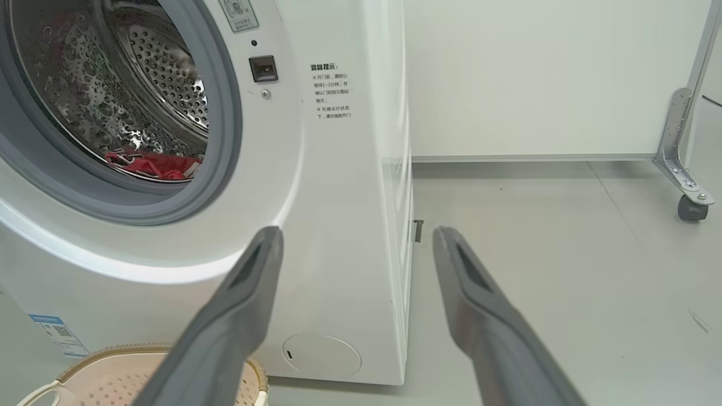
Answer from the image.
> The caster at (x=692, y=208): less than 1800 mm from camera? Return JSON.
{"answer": true}
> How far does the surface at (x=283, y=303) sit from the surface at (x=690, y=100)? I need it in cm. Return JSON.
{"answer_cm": 88.2}
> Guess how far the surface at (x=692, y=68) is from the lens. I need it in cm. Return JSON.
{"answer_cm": 75.1}
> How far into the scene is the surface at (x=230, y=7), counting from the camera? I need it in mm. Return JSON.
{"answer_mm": 284}
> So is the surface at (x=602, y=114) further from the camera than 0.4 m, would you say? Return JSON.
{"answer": true}
